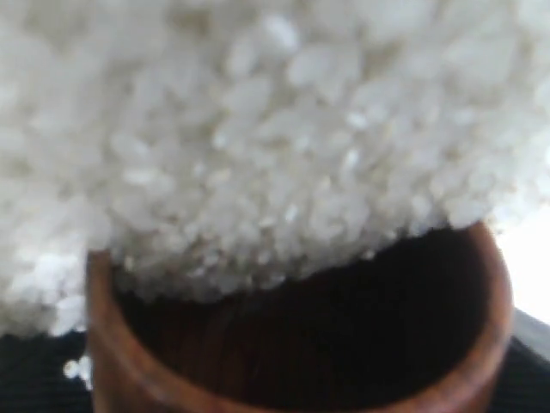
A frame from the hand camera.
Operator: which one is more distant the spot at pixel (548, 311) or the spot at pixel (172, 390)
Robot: the spot at pixel (548, 311)
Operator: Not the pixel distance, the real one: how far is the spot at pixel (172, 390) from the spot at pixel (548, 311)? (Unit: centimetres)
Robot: around 37.7 cm
